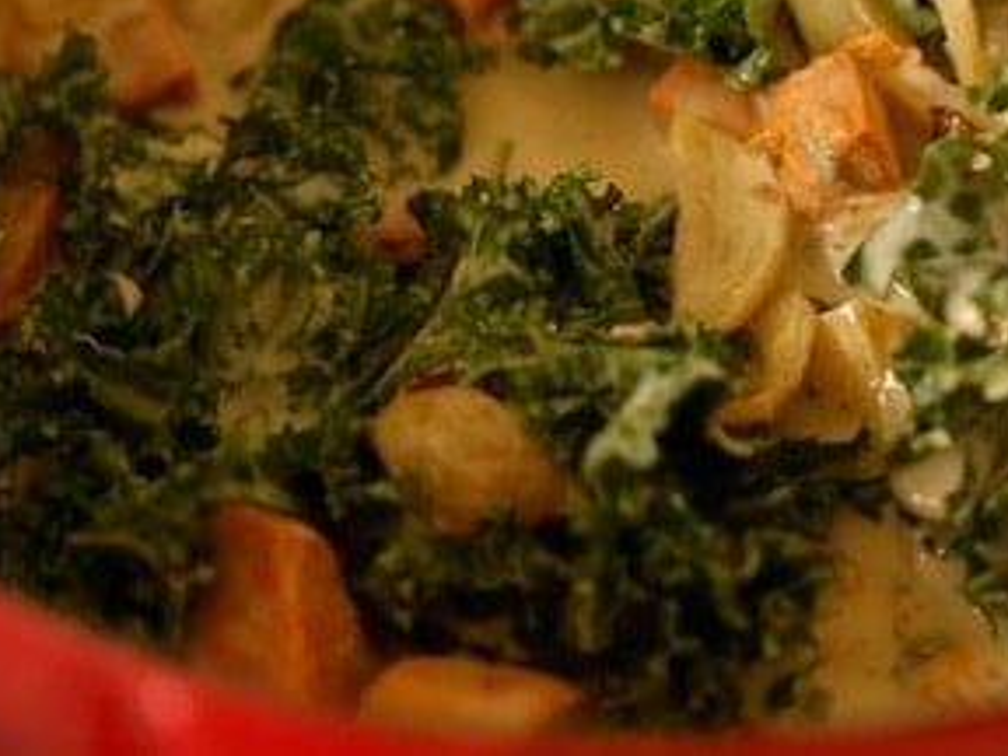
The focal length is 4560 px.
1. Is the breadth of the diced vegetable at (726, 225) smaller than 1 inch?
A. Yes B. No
A
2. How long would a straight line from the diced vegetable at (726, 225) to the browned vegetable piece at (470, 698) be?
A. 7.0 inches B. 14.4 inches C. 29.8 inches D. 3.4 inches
D
